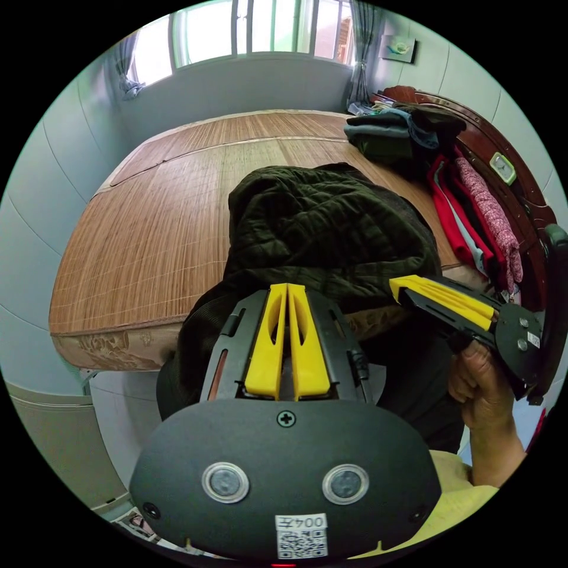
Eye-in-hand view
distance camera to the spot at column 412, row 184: 52.0 cm
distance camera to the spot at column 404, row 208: 36.6 cm
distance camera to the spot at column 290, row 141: 56.9 cm
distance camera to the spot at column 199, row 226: 35.6 cm
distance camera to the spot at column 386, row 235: 25.4 cm
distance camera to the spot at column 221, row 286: 24.6 cm
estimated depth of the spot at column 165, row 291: 28.9 cm
